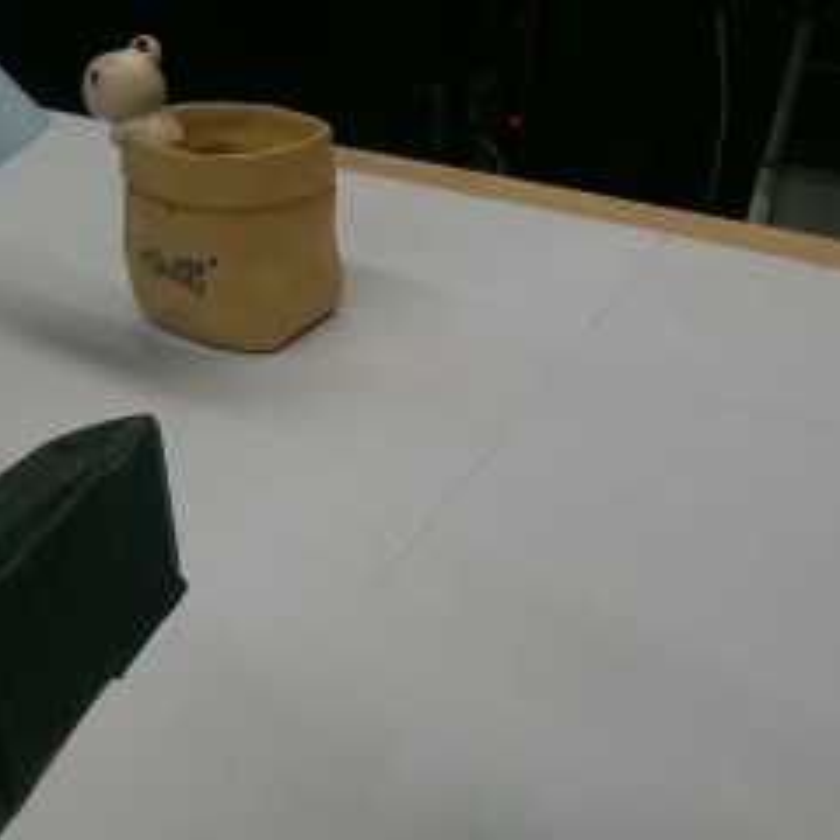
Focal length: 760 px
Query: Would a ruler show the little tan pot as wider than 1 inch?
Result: yep
